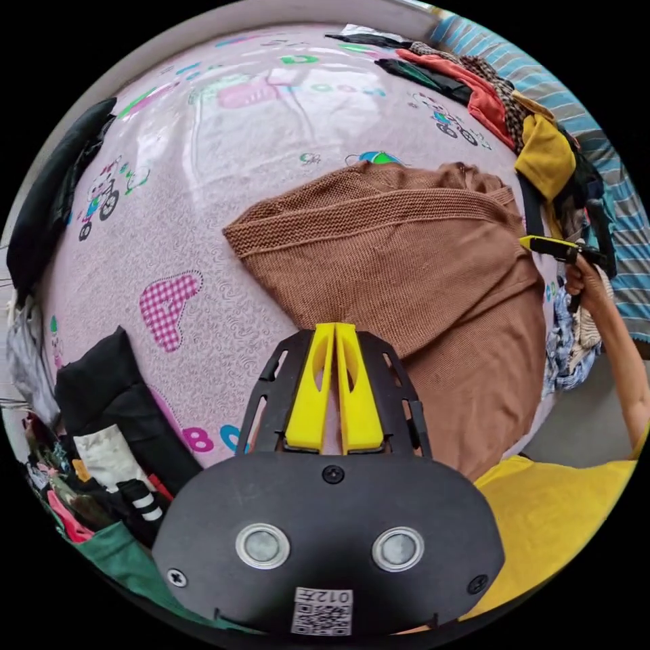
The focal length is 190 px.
- In terms of distance from the camera, does pixel x=274, y=395 exceed pixel x=212, y=246?
- no
- please estimate depth for pixel x=180, y=268
- Around 6 inches.
- Depth estimate for pixel x=300, y=342, please.
- Around 4 inches.
